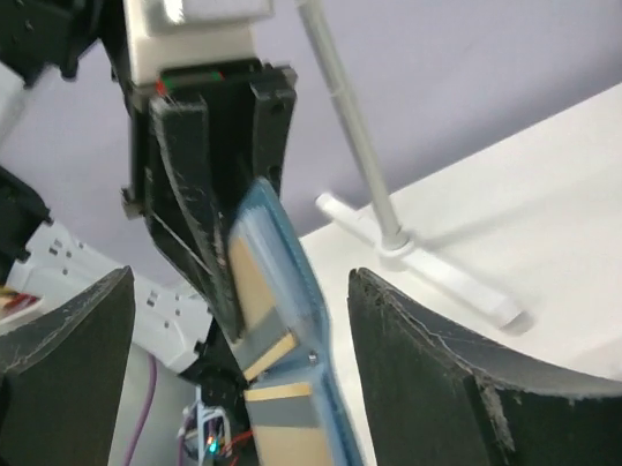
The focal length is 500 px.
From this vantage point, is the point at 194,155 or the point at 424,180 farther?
the point at 424,180

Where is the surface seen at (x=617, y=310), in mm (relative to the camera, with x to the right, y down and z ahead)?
(296, 75, 528)

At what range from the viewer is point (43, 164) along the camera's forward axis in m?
0.689

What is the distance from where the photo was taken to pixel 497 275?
612 millimetres

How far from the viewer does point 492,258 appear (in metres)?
0.631

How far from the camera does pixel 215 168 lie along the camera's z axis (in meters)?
0.235

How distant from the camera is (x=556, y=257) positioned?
0.597 metres

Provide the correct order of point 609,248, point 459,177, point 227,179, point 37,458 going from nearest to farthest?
point 37,458
point 227,179
point 609,248
point 459,177

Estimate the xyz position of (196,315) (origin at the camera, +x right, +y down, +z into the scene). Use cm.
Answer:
(-11.8, 8.4, 50.2)

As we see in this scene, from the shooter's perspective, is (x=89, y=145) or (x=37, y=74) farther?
(x=89, y=145)

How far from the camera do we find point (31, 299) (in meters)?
0.801

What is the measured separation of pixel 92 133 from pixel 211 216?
53.7 cm

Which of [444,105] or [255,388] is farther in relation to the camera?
[444,105]

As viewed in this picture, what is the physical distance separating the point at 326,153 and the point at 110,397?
0.689m

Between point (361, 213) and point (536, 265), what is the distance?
0.812 feet

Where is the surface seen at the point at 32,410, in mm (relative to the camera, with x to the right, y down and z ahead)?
(-43, 28, 73)

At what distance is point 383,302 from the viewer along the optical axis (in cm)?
11.5

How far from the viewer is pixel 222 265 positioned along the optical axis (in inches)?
9.27

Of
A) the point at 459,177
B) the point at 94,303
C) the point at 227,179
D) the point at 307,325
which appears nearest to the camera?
the point at 94,303

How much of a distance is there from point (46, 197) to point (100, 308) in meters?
0.713

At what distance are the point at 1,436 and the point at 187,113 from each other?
161 mm

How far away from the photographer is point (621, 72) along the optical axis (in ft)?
2.631

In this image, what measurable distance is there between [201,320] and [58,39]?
1.021 ft
